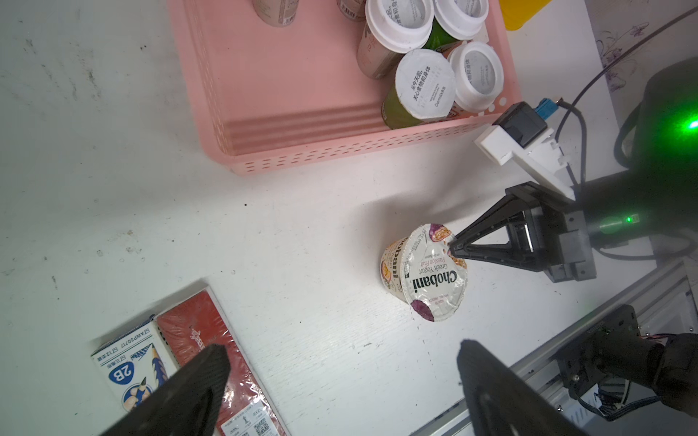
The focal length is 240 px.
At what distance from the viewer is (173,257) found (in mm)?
237

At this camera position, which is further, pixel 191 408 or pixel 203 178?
pixel 203 178

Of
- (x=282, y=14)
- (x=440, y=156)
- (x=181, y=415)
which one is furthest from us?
(x=440, y=156)

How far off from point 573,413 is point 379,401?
329 mm

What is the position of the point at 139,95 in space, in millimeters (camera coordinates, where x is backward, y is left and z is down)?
(-239, 201, -110)

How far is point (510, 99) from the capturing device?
0.288 m

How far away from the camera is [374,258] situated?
0.301 m

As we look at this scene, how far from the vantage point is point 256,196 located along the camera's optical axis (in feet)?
0.868

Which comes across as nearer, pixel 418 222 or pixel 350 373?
pixel 350 373

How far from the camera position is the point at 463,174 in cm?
35.4

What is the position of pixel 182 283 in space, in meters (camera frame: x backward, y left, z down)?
(-0.238, 0.158, 0.063)

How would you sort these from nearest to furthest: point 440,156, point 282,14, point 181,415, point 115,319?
point 181,415, point 115,319, point 282,14, point 440,156

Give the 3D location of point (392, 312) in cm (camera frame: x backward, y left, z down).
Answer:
(-30.3, -5.8, 11.3)

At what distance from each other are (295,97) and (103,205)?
212 millimetres

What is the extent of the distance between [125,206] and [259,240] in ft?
0.404

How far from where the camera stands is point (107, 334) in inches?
8.56

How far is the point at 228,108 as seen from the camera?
26.1 centimetres

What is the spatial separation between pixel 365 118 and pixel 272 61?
12.4 cm

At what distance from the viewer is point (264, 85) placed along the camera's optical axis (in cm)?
27.5

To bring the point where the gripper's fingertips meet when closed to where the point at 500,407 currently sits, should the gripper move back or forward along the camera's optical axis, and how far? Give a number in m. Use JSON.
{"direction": "back", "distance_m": 0.023}

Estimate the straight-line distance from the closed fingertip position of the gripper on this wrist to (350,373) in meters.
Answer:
0.221

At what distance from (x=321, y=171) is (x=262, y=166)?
7.4 centimetres

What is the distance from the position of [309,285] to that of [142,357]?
15.5 cm

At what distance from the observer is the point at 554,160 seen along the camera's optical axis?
0.214 meters

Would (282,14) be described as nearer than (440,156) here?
Yes

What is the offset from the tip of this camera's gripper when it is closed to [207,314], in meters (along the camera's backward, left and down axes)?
(-0.132, 0.128, 0.037)

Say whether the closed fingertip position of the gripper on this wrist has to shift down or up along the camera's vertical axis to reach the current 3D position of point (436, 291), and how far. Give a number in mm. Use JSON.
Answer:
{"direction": "down", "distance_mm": 21}
